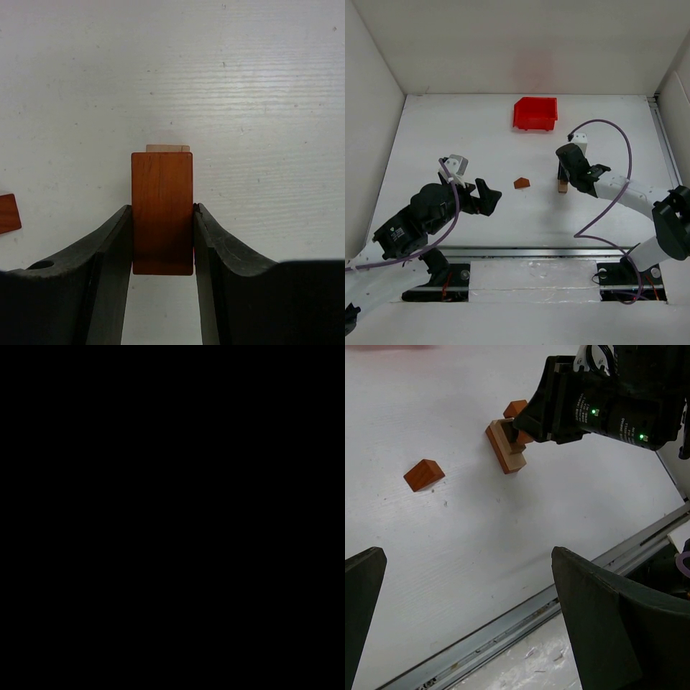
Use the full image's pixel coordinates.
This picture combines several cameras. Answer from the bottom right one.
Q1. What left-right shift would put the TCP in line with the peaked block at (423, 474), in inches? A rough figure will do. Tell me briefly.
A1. From here, 3 in to the left.

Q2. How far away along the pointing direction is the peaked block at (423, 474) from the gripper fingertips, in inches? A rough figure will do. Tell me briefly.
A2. It's 9 in.

